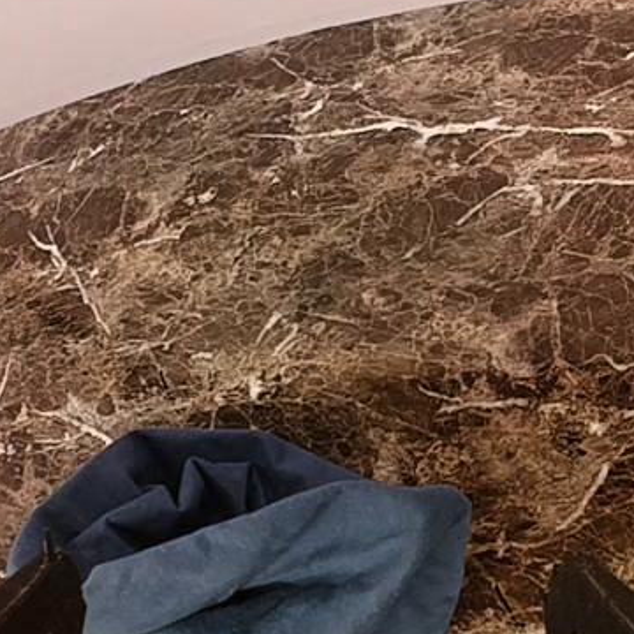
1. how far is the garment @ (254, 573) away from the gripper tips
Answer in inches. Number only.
4.6
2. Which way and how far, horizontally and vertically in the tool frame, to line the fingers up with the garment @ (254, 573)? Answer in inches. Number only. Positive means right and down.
[-0.9, 3.5]
